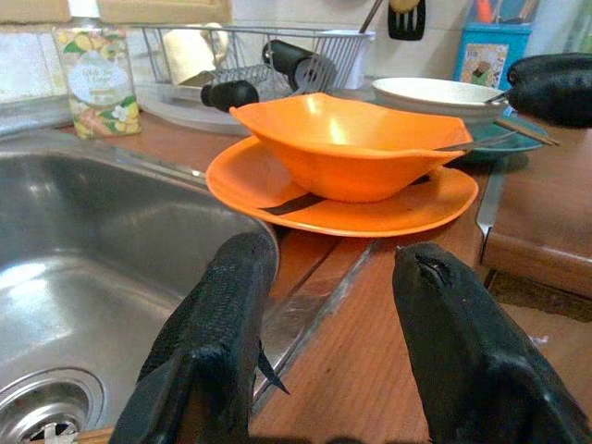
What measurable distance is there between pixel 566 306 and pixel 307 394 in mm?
261

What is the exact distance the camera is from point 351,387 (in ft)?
0.544

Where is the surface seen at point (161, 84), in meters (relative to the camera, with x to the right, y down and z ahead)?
(-0.221, -0.223, 0.588)

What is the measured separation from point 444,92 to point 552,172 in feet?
0.586

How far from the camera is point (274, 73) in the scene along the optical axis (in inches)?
27.00

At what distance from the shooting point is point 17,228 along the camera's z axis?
1.340 ft

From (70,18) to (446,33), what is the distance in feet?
2.164

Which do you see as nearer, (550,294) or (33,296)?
(550,294)

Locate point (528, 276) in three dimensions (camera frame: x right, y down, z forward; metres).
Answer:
(0.184, 0.041, 0.299)

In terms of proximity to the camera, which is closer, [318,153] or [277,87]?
[318,153]

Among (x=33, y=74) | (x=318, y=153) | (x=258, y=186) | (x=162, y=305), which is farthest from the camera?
(x=33, y=74)

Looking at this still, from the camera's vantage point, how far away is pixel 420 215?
0.918ft

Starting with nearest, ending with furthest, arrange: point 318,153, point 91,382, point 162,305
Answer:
1. point 318,153
2. point 91,382
3. point 162,305

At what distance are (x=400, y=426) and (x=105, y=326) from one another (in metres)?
0.353

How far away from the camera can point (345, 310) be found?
0.208 m

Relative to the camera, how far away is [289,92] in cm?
58.8

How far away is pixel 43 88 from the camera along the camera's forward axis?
0.491 metres

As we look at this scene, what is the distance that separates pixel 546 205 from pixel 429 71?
0.539 meters

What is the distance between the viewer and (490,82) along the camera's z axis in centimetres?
61.7

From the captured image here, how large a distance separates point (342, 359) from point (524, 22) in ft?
2.279

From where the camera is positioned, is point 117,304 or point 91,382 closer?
point 91,382

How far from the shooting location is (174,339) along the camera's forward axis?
63 mm

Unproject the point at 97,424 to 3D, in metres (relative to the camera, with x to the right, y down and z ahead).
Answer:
(-0.175, 0.172, 0.319)
